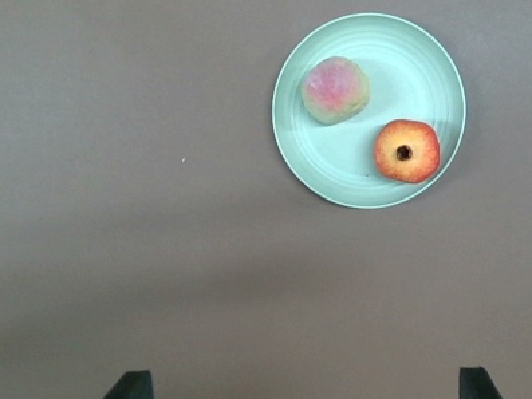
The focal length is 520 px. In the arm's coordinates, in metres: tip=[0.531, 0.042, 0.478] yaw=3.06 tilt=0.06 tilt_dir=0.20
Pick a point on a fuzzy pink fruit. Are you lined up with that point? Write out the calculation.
Fuzzy pink fruit: at (335, 87)
Going straight down, the gripper lands at: (351, 187)
Offset right in the picture ≈ -0.014 m
Offset up in the picture ≈ 0.115 m
Picture right, in the arm's axes = (cos(yaw), sin(yaw)) = (cos(3.06), sin(3.06)) = (-0.997, 0.082)
Picture up, in the arm's axes = (-sin(yaw), cos(yaw)) = (-0.082, -0.997)
Move = offset right · picture right + offset up · picture up = -0.014 · (-0.997, 0.082) + 0.115 · (-0.082, -0.997) = (0.005, -0.116) m
Goal = tip + move = (0.531, 0.042) + (0.005, -0.116) = (0.536, -0.074) m
Length of the move = √(0.005² + (-0.116)²) = 0.116 m
Lined up (within 0.02 m)? 0.116 ≥ 0.02, so no
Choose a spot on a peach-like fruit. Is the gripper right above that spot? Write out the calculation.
Peach-like fruit: at (408, 143)
Going straight down, the gripper lands at: (351, 187)
Offset right in the picture ≈ 0.063 m
Offset up in the picture ≈ 0.054 m
Picture right, in the arm's axes = (cos(yaw), sin(yaw)) = (cos(3.06), sin(3.06)) = (-0.997, 0.082)
Picture up, in the arm's axes = (-sin(yaw), cos(yaw)) = (-0.082, -0.997)
Move = offset right · picture right + offset up · picture up = 0.063 · (-0.997, 0.082) + 0.054 · (-0.082, -0.997) = (-0.067, -0.049) m
Goal = tip + move = (0.531, 0.042) + (-0.067, -0.049) = (0.464, -0.007) m
Length of the move = √((-0.067)² + (-0.049)²) = 0.083 m
Lined up (within 0.02 m)? 0.083 ≥ 0.02, so no
